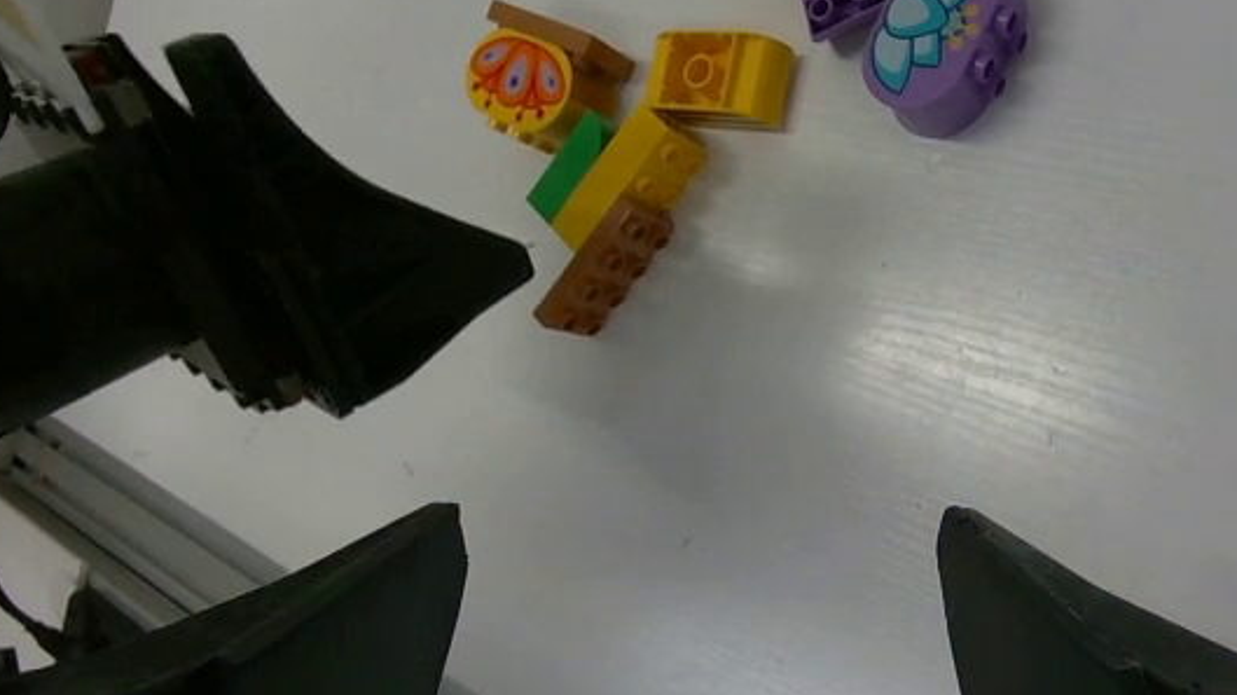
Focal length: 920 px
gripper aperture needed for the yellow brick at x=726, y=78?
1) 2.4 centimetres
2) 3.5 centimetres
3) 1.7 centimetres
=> 2
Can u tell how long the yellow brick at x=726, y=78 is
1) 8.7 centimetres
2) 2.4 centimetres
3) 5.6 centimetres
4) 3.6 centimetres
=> 3
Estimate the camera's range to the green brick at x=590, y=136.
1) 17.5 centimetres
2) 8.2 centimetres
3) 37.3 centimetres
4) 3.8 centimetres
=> 3
